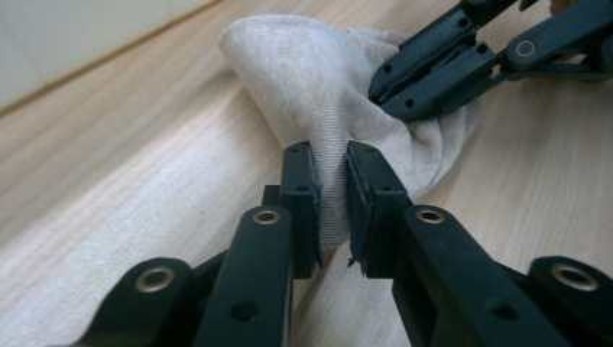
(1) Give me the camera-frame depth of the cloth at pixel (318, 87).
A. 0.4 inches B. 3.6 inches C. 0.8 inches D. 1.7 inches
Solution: B.
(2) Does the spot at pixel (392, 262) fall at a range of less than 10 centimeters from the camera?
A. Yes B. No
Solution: A.
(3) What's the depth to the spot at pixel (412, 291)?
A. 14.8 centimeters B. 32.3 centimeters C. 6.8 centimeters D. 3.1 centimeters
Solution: C.
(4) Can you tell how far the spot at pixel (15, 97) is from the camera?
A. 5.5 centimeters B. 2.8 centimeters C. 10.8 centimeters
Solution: C.
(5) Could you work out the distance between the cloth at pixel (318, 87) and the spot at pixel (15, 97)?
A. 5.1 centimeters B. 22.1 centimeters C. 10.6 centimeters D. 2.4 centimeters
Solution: C.
